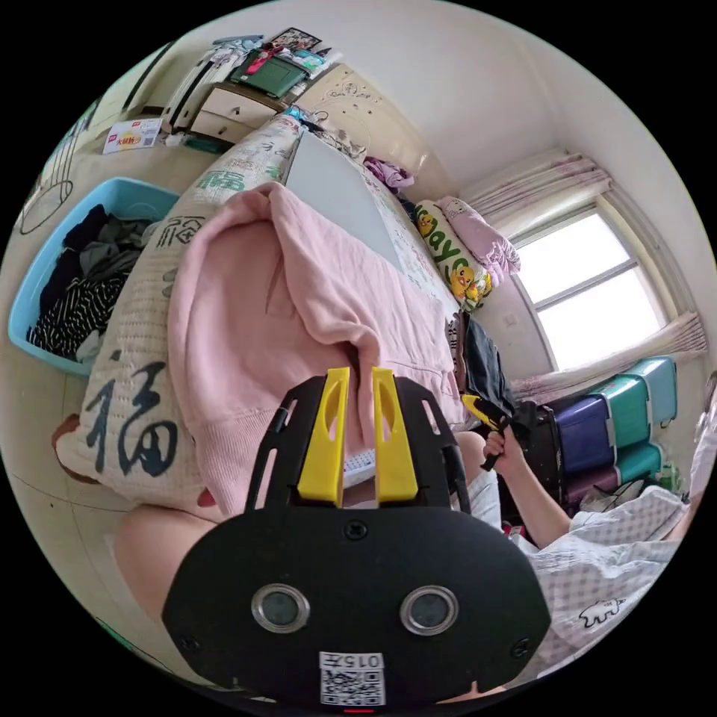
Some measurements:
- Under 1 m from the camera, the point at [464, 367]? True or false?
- true
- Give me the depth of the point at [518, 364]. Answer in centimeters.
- 118.2 cm
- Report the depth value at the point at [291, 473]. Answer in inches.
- 2.5 in
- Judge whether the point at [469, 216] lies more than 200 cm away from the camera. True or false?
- false
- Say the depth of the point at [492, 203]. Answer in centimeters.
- 122.9 cm
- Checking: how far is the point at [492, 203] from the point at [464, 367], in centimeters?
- 169.9 cm
